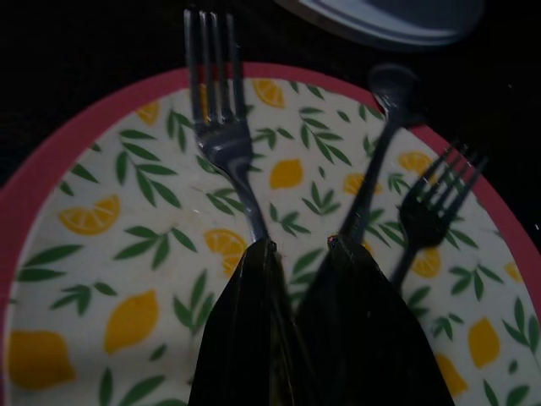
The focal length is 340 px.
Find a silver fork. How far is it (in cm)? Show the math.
Location: (224, 139)
Edge pixels: (194, 129), (246, 121)
Size in the image = sqrt((246 - 194)^2 + (129 - 121)^2) = 53 px
True size ≈ 2.2 cm
Distance from the camera = focal length * true size / size in the image = 340 * 2.2 / 53 = 14.1 cm
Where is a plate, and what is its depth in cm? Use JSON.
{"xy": [124, 237], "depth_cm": 11.4}
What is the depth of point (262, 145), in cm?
14.4
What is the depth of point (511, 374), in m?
0.129
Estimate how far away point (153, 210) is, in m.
0.121
